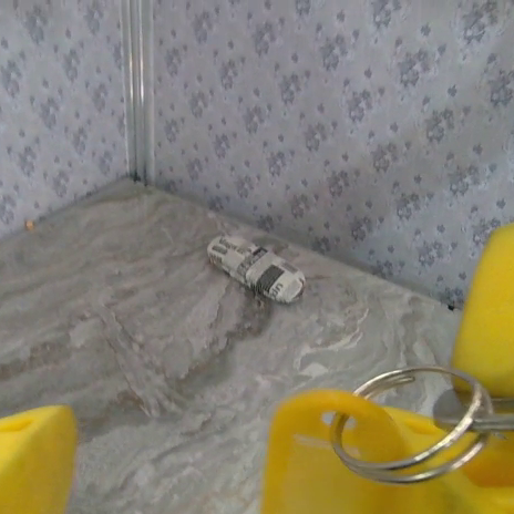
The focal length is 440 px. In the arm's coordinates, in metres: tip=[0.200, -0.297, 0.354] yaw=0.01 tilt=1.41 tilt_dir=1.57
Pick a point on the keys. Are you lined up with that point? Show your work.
Keys: pixel (506, 413)
Where the gripper would land if it went straight down: below the picture
Gap right in the picture ≈ 0.036 m
Gap up in the picture ≈ -0.019 m, ignoring height (the point only appears above the landing spot because of the viewpoint)
Picture right, in the arm's axes = (cos(yaw), sin(yaw)) = (cos(0.01), sin(0.01)) = (1.000, 0.010)
Picture up, in the arm's axes = (-sin(yaw), cos(yaw)) = (-0.010, 1.000)
Move = gap right × picture right + gap up × picture up = 0.036 × (1.000, 0.010) + (-0.019) × (-0.010, 1.000) = (0.036, -0.019) m
Target = tip + move = (0.200, -0.297) + (0.036, -0.019) = (0.236, -0.316) m
Distance to move = √(0.036² + (-0.019)²) = 0.041 m
Lined up (within 0.02 m)? 0.041 ≥ 0.02, so no
